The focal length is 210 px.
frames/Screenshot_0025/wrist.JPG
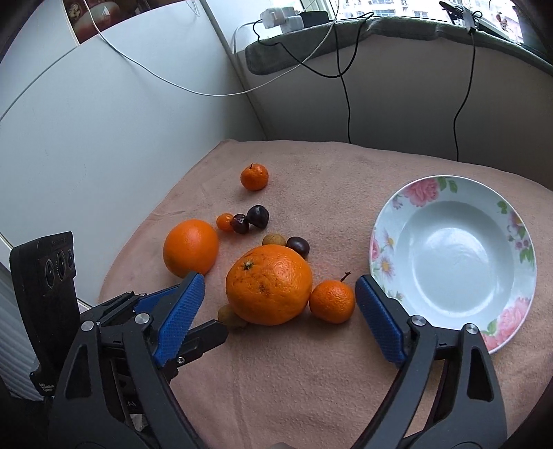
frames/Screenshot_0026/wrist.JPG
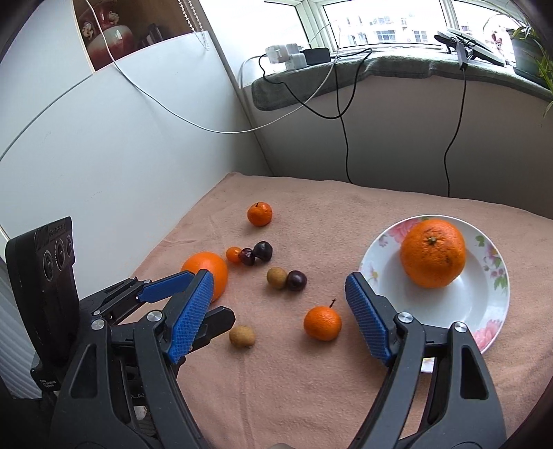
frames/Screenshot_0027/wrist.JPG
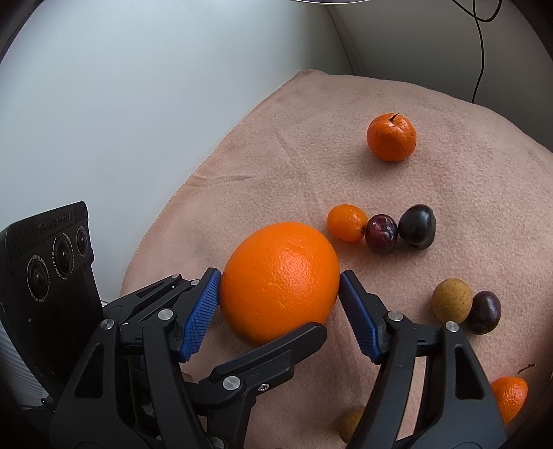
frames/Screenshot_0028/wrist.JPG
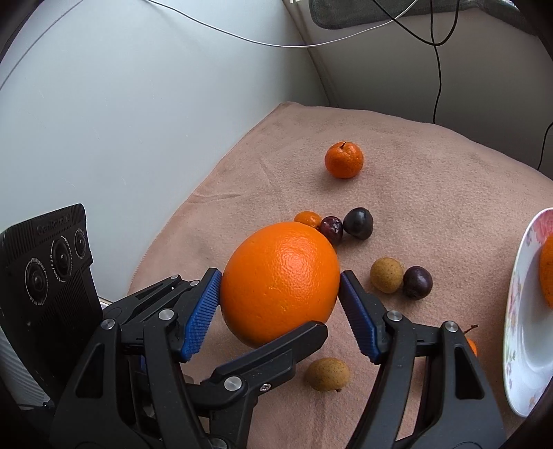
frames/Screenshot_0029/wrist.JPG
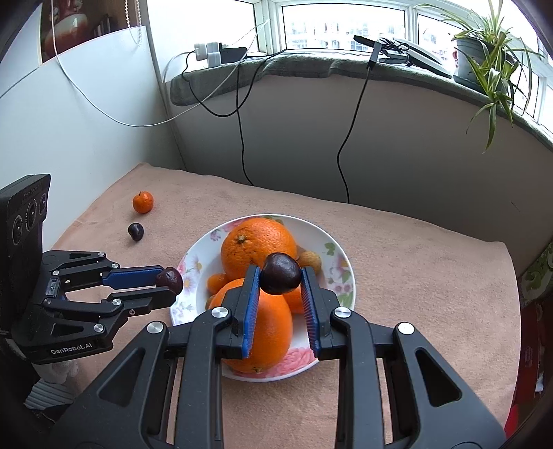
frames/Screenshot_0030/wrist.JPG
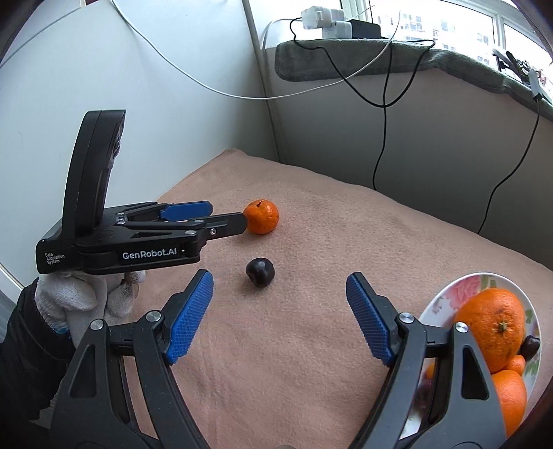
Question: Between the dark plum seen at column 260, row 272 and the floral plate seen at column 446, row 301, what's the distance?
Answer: 16.6 cm

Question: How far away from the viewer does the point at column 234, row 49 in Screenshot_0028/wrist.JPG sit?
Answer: 25.8 cm

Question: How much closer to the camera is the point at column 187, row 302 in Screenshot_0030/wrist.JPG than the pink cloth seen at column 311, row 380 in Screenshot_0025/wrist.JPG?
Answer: 4.8 cm

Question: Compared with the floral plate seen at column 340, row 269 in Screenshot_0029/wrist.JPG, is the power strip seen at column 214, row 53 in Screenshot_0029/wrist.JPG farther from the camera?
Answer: yes

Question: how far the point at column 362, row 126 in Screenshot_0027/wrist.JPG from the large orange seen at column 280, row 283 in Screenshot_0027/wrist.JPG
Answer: 16.6 cm

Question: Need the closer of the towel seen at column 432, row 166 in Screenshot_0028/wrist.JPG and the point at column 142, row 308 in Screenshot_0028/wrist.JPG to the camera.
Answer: the point at column 142, row 308 in Screenshot_0028/wrist.JPG

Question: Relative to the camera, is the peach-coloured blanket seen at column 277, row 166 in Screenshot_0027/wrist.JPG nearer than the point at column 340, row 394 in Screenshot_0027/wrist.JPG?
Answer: no

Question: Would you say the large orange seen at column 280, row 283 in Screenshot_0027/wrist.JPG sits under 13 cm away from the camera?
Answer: yes

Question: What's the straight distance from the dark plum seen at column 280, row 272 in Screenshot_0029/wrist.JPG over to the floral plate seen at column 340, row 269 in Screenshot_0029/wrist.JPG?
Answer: 10.1 cm

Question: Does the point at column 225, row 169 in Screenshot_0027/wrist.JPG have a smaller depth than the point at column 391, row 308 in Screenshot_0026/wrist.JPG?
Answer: no

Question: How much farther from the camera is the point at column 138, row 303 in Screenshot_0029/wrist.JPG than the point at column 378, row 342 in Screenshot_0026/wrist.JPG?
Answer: 5.3 cm

